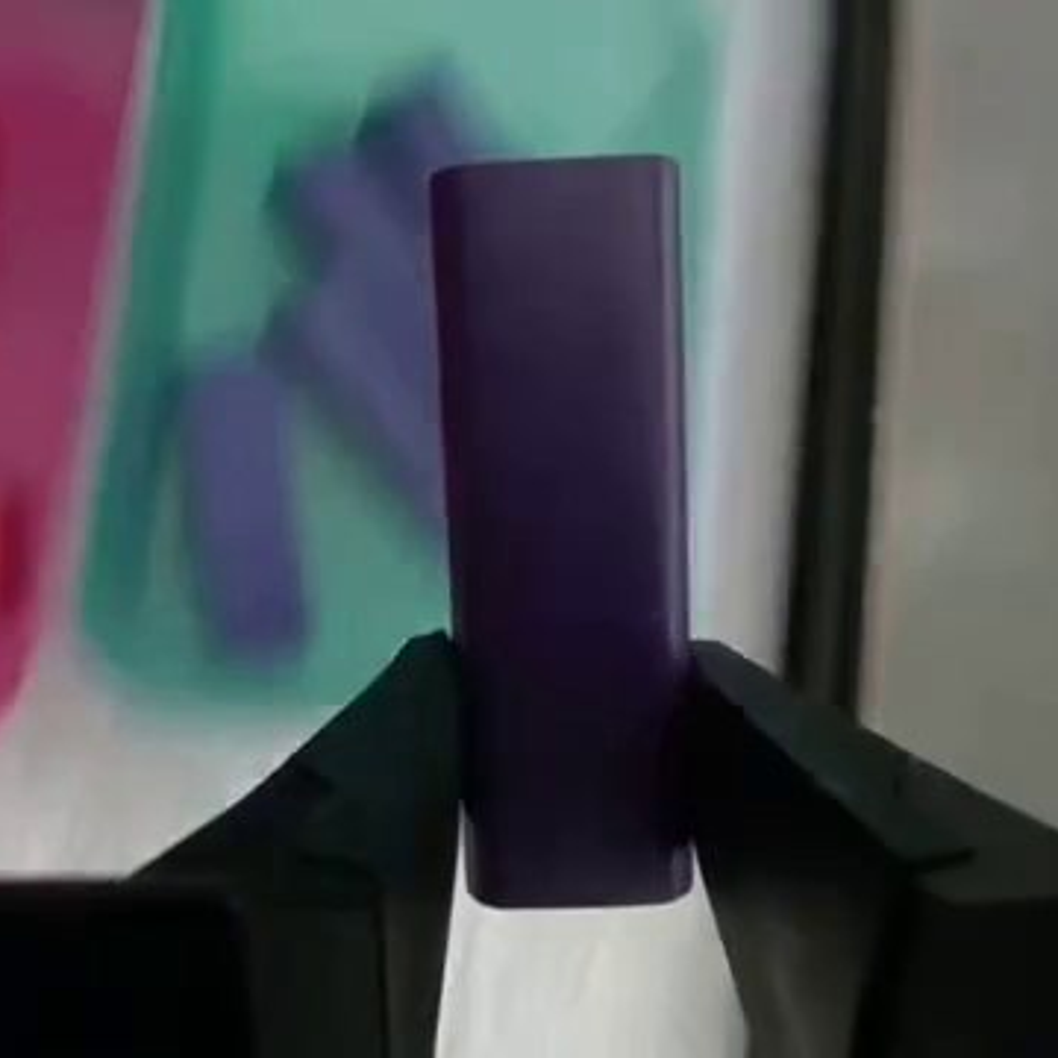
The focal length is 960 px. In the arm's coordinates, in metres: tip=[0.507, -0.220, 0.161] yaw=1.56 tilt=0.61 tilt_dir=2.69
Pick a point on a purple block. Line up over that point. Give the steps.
Purple block: at (556, 530)
Where the gripper would land: (547, 691)
Gap right in the image ≈ -0.006 m
Gap up in the image ≈ 0.015 m
Image right, in the arm's axes = (cos(yaw), sin(yaw)) = (cos(1.56), sin(1.56)) = (0.011, 1.000)
Image up, in the arm's axes = (-sin(yaw), cos(yaw)) = (-1.000, 0.011)
Move = gap right * image right + gap up * image up = -0.006 * (0.011, 1.000) + 0.015 * (-1.000, 0.011) = (-0.015, -0.006) m
Goal = tip + move = (0.507, -0.220) + (-0.015, -0.006) = (0.492, -0.226) m
Distance to move = sqrt((-0.015)^2 + (-0.006)^2) = 0.016 m
Lined up before moving (within 0.02 m)? 0.016 < 0.02, so yes
